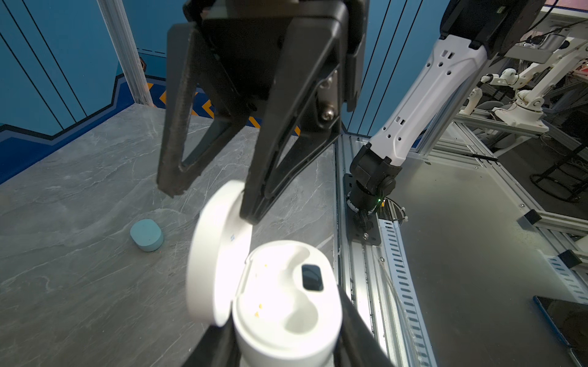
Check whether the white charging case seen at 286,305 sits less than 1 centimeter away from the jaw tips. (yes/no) no
